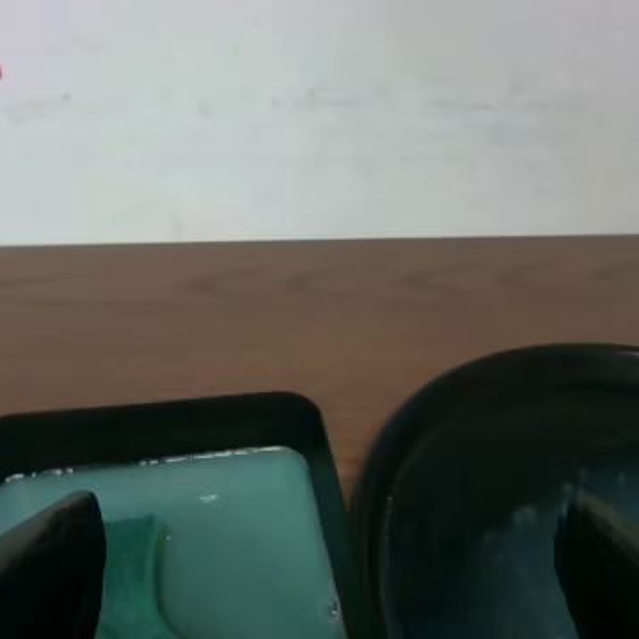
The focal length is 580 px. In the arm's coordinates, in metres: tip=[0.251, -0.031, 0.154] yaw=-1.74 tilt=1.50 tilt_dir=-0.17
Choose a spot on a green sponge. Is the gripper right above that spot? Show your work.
Green sponge: pixel (125, 609)
Going straight down, the gripper lands: below the picture
Gap right in the picture: about -0.075 m
Gap up in the picture: about 0.072 m
Picture right, in the arm's axes = (cos(yaw), sin(yaw)) = (cos(-1.74), sin(-1.74)) = (-0.168, -0.986)
Picture up, in the arm's axes = (-sin(yaw), cos(yaw)) = (0.986, -0.168)
Move = gap right * picture right + gap up * picture up = -0.075 * (-0.168, -0.986) + 0.072 * (0.986, -0.168) = (0.084, 0.062) m
Goal = tip + move = (0.251, -0.031) + (0.084, 0.062) = (0.335, 0.031) m
Length of the move = sqrt(0.084^2 + 0.062^2) = 0.104 m
Lined up (within 0.02 m)? 0.104 >= 0.02, so no
